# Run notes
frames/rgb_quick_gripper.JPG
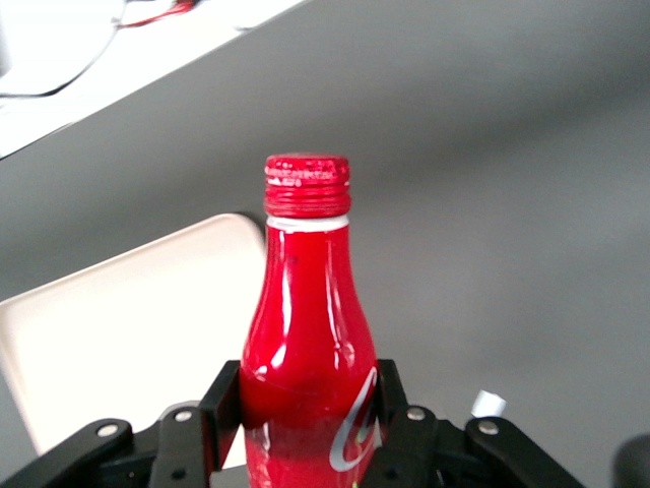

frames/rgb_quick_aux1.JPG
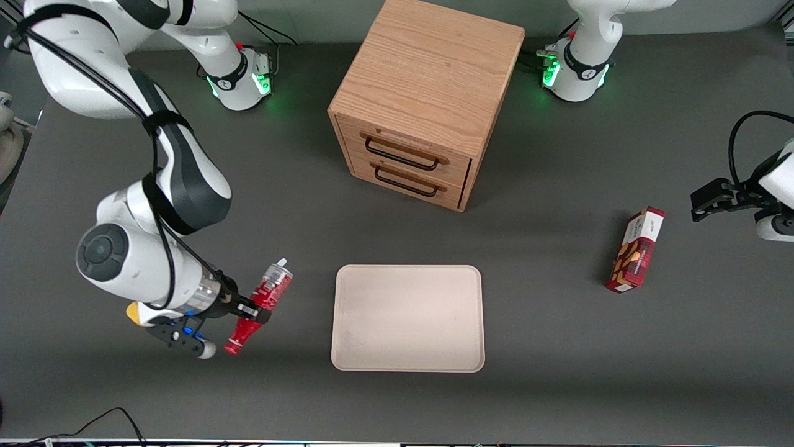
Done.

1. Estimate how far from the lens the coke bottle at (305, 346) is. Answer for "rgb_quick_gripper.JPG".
approx. 0.121 meters
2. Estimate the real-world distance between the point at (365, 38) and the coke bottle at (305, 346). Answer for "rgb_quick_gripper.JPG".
approx. 0.332 meters
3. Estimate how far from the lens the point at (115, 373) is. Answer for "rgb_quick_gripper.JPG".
approx. 0.458 meters
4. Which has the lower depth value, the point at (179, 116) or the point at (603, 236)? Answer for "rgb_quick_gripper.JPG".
the point at (603, 236)
